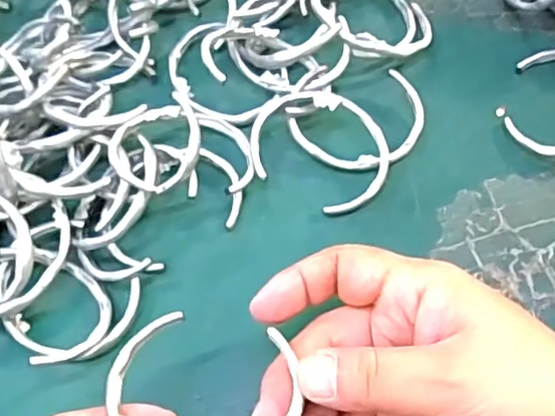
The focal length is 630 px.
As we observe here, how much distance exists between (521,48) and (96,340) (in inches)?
10.13

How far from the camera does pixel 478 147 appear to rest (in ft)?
1.002

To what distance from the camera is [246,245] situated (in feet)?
0.981

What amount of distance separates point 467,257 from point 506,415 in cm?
10.2

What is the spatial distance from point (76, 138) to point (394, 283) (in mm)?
171

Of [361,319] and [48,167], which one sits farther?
[48,167]

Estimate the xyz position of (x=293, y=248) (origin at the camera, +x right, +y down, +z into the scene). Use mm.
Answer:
(8, 19, 296)

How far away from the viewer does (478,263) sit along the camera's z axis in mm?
281

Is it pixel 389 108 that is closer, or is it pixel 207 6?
pixel 389 108

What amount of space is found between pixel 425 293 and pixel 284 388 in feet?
0.195

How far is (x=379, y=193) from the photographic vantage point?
301 mm

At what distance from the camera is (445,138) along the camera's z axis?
308mm

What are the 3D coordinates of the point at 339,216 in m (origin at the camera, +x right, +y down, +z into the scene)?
(0.030, 0.004, 0.299)

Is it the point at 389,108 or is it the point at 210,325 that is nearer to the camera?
the point at 210,325

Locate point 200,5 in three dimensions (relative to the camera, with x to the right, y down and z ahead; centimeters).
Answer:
(-4.4, -11.6, 36.0)

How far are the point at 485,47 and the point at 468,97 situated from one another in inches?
1.35

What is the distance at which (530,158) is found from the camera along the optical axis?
0.981 feet

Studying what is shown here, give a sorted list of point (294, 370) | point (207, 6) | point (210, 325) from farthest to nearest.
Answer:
point (207, 6) > point (210, 325) > point (294, 370)

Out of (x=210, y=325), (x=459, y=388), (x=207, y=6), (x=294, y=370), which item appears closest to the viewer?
(x=459, y=388)

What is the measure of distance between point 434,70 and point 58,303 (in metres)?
0.219

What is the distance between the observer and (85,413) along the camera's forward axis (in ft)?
0.744

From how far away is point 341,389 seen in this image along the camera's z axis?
0.691 feet

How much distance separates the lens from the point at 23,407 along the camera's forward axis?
281 mm
